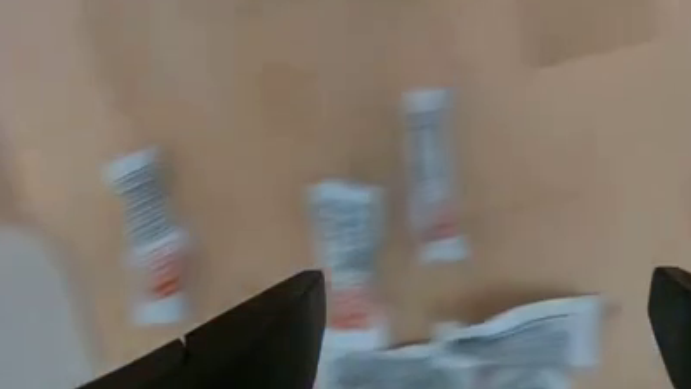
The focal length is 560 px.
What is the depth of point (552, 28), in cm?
19.2
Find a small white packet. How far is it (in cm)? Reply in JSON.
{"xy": [542, 336], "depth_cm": 20.6}
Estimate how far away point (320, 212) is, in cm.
20.1
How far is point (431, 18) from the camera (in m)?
0.192
